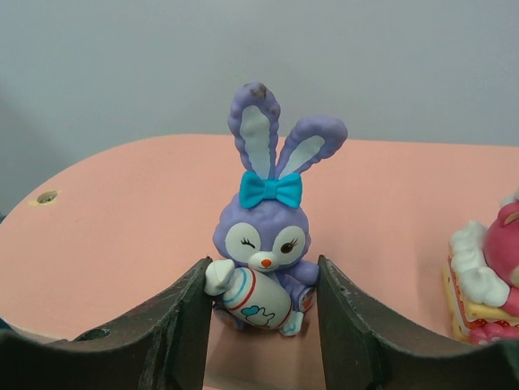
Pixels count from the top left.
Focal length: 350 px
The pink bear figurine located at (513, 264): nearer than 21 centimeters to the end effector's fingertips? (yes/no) yes
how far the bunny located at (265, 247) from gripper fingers 1.1 inches
